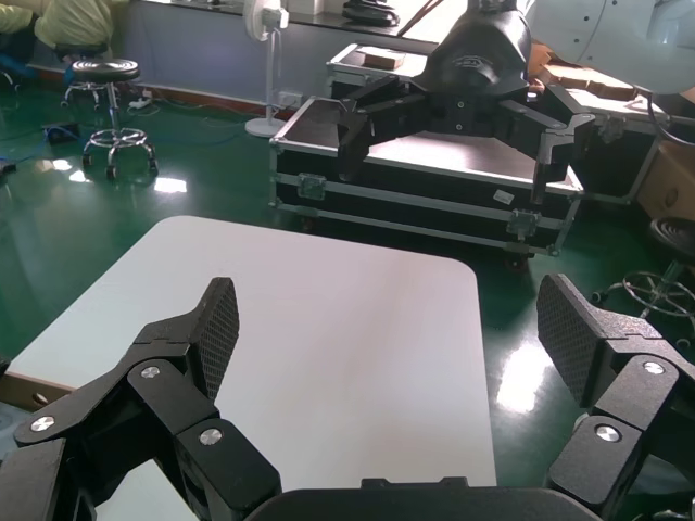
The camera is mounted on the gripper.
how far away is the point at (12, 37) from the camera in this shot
3.46 metres
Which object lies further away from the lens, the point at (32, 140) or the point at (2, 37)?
the point at (2, 37)
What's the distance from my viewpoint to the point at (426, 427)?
0.53 metres
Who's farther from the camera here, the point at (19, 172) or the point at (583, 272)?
the point at (19, 172)
